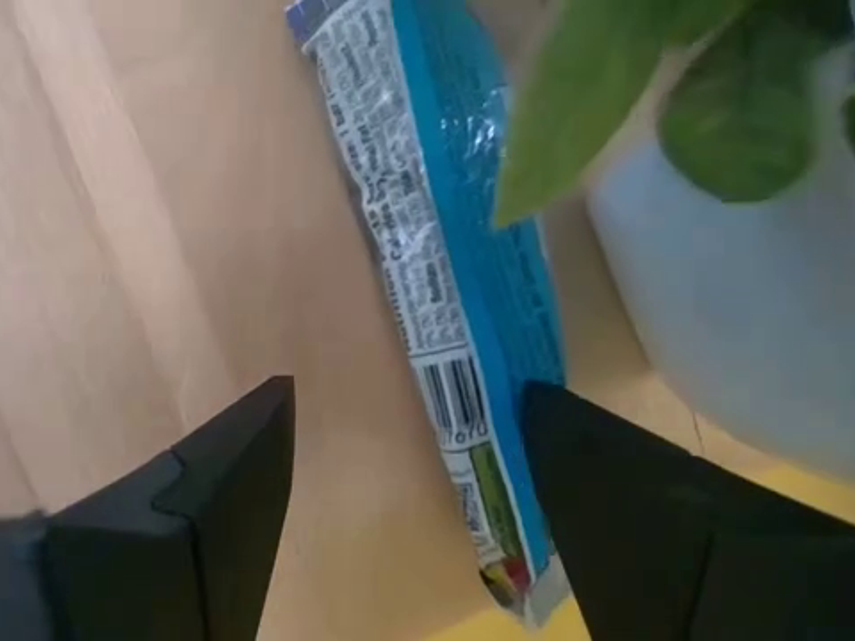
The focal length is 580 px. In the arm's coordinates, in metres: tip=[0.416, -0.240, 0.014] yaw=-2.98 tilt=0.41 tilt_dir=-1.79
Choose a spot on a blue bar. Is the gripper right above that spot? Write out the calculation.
Blue bar: pixel (449, 283)
Spot straight below the gripper: (386, 402)
Gap right in the picture ~ 0.006 m
Gap up in the picture ~ 0.023 m
Picture right, in the arm's axes = (cos(yaw), sin(yaw)) = (cos(-2.98), sin(-2.98)) = (-0.987, -0.161)
Picture up, in the arm's axes = (-sin(yaw), cos(yaw)) = (0.161, -0.987)
Move = gap right * picture right + gap up * picture up = 0.006 * (-0.987, -0.161) + 0.023 * (0.161, -0.987) = (-0.002, -0.024) m
Target = tip + move = (0.416, -0.240) + (-0.002, -0.024) = (0.414, -0.264) m
Length of the move = sqrt((-0.002)**2 + (-0.024)**2) = 0.024 m
Lined up (within 0.02 m)? 0.024 >= 0.02, so no
